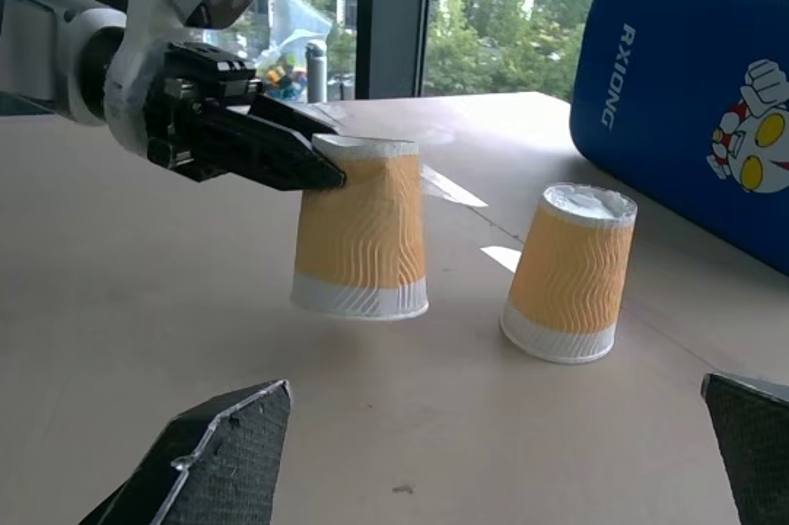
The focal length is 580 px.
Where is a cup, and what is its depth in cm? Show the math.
Location: (565, 295)
Edge pixels: (551, 361), (583, 186)
Apparent size = √((583 - 551)² + (361 - 186)²) = 178 px
Real size ≈ 10.0 cm
Depth = focal length · real size / apparent size = 580 · 10.0 / 178 = 32.6 cm
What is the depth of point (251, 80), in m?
0.317
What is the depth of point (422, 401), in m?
0.285
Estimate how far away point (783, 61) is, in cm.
41.1
